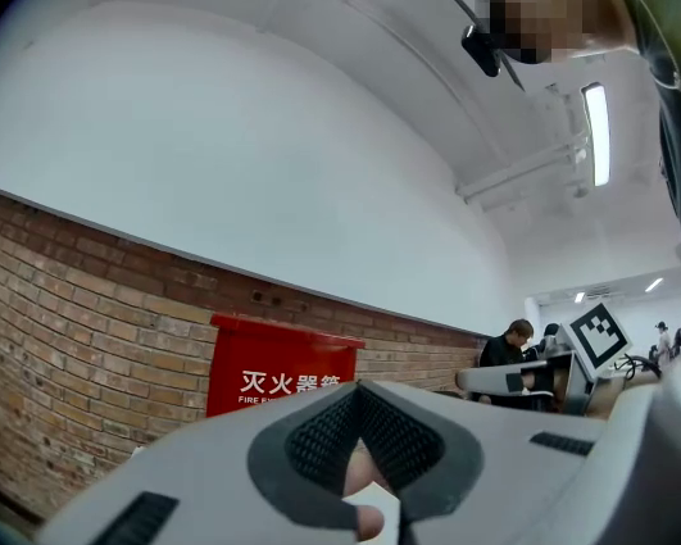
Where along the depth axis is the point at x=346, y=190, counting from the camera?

889 mm

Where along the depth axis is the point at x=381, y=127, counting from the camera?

1206 mm

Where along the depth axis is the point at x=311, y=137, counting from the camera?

834 mm

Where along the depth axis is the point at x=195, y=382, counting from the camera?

527 mm

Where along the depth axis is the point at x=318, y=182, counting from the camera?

806 mm

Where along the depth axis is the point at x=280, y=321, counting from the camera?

741 mm

